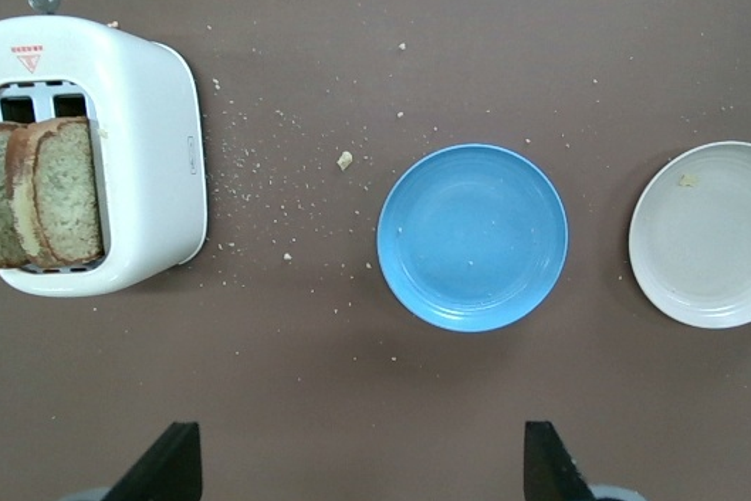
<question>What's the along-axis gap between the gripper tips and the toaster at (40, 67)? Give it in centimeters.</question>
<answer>approximately 26.3 centimeters</answer>
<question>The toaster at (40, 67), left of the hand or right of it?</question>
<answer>left</answer>
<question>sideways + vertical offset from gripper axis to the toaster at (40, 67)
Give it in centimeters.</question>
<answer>26.2 centimeters to the left, 16.0 centimeters up</answer>
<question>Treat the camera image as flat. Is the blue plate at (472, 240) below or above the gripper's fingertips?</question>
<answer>above</answer>
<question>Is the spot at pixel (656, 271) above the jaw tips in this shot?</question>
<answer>yes</answer>
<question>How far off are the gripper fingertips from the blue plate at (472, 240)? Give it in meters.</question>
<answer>approximately 0.432 meters</answer>
